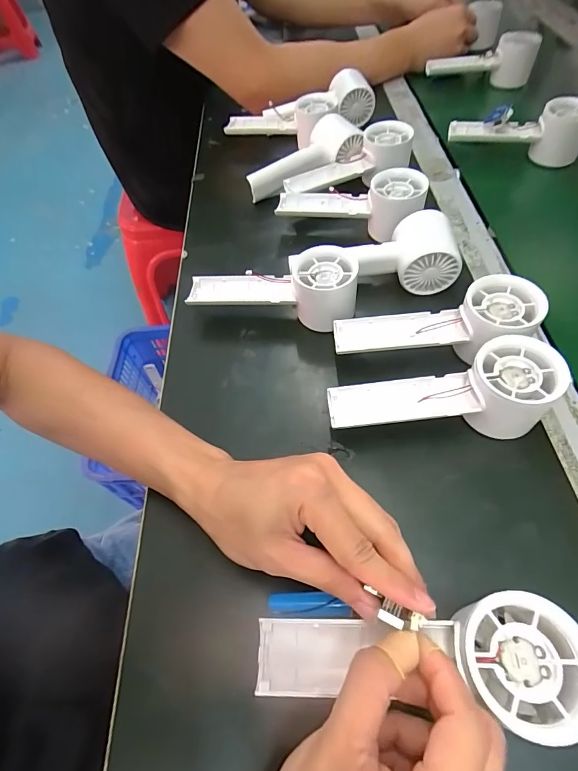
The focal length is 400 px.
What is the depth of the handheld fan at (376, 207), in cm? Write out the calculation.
Opposite edges: (276, 214), (427, 179)
True size ≈ 16.9 cm
Size in pixels = √((427 − 276)² + (214 − 179)²) = 155 px
Depth = focal length × true size / size in pixels = 400 × 16.9 / 155 = 43.6 cm
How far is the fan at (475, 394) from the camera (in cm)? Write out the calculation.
Opposite edges: (334, 428), (564, 359)
True size ≈ 18.0 cm
Size in pixels = √((564 − 334)² + (428 − 359)²) = 240 px
Depth = focal length × true size / size in pixels = 400 × 18.0 / 240 = 30.0 cm
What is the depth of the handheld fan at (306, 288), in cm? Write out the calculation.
Opposite edges: (193, 278), (354, 313)
True size ≈ 15.7 cm
Size in pixels = √((354 − 193)² + (313 − 278)²) = 165 px
Depth = focal length × true size / size in pixels = 400 × 15.7 / 165 = 38.1 cm
